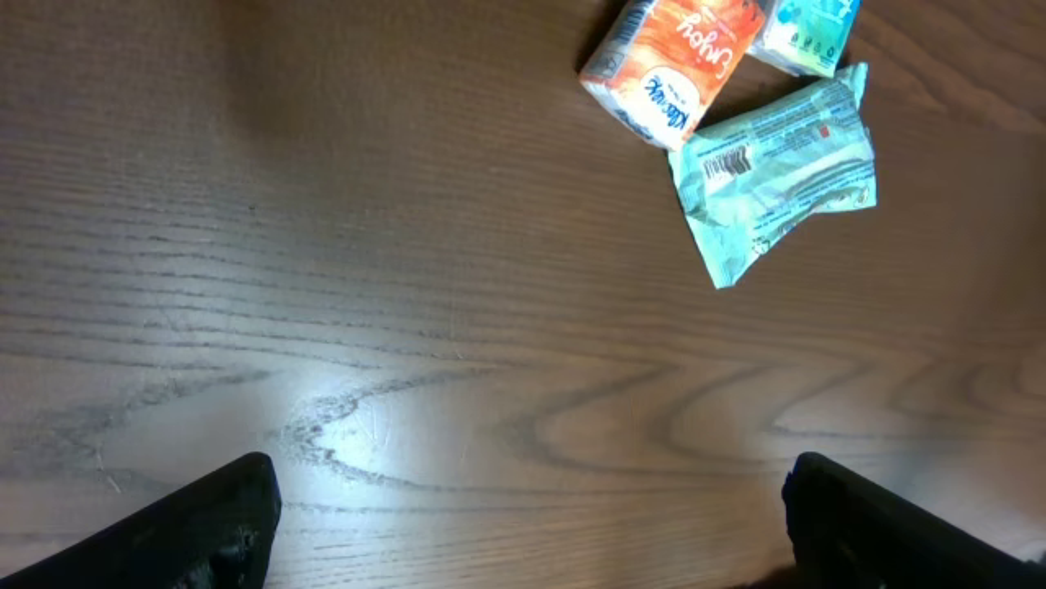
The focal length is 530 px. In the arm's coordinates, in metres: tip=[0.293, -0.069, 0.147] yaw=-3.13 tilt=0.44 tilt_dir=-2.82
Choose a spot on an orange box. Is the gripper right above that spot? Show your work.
Orange box: pixel (666, 58)
Going straight down, the gripper lands at: (378, 265)
Error right in the image ≈ 0.117 m
Error up in the image ≈ 0.086 m
Image right, in the arm's axes = (cos(yaw), sin(yaw)) = (cos(-3.13), sin(-3.13)) = (-1.000, -0.012)
Image up, in the arm's axes = (-sin(yaw), cos(yaw)) = (0.012, -1.000)
Move = error right × image right + error up × image up = 0.117 × (-1.000, -0.012) + 0.086 × (0.012, -1.000) = (-0.116, -0.087) m
New position = tip + move = (0.293, -0.069) + (-0.116, -0.087) = (0.177, -0.156) m
Distance to move = √((-0.116)² + (-0.087)²) = 0.145 m
Lined up (within 0.02 m)? 0.145 ≥ 0.02, so no
